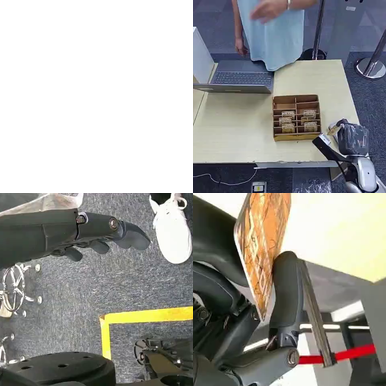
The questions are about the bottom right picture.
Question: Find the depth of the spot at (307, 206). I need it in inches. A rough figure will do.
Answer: 13 inches

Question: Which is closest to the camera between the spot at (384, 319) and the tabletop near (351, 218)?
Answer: the tabletop near (351, 218)

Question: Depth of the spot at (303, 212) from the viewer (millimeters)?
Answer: 328 millimeters

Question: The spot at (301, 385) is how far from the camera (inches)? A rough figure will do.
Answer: 126 inches

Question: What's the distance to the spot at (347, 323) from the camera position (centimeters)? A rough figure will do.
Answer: 422 centimeters

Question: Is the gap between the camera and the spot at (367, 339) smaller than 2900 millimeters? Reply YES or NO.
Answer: NO

